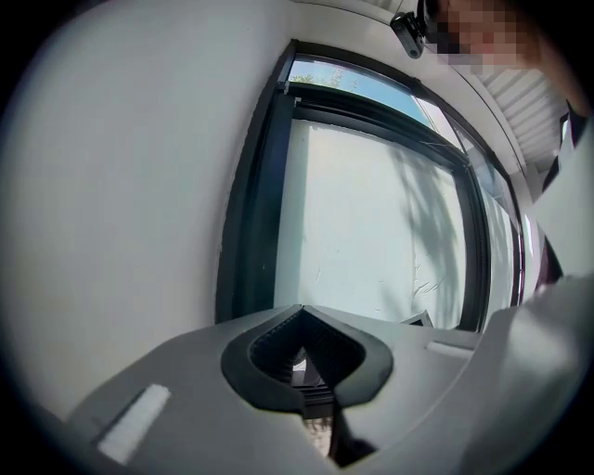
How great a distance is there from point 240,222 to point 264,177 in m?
0.099

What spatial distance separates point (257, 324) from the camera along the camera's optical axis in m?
0.075

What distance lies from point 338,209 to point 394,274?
242 millimetres

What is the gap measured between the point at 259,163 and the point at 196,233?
187mm

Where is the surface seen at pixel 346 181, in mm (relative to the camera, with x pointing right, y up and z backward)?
(136, 153, -363)

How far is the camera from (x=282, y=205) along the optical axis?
33.3 cm

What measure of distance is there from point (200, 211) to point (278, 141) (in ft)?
0.713

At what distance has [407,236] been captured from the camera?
1.180 ft

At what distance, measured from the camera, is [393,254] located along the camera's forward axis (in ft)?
1.133

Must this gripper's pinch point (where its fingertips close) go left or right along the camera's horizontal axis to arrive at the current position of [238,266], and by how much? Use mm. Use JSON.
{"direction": "left", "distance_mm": 105}

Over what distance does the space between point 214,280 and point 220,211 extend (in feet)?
0.384

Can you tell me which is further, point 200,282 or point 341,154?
point 341,154

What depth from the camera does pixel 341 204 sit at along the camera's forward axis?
1.149 feet

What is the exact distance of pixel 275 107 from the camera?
291mm

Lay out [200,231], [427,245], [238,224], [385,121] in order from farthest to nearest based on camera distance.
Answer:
[427,245]
[385,121]
[238,224]
[200,231]

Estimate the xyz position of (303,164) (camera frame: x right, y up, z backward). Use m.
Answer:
(0.018, 0.196, -0.357)

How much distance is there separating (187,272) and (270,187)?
0.634ft

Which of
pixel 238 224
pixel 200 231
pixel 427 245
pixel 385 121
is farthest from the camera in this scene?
pixel 427 245

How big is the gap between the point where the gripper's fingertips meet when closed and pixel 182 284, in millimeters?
159

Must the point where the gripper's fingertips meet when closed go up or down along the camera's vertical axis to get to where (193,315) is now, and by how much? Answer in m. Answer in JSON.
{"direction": "down", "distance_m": 0.060}

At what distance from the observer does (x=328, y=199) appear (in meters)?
0.349

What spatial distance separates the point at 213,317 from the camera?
19.9 centimetres

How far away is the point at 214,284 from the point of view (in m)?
0.207

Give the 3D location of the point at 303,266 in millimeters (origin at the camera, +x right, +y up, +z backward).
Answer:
(13, -70, -317)

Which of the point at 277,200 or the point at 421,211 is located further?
the point at 421,211

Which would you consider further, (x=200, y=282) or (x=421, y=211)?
(x=421, y=211)

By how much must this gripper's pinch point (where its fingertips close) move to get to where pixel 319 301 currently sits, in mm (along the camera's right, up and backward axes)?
(44, -100, -198)
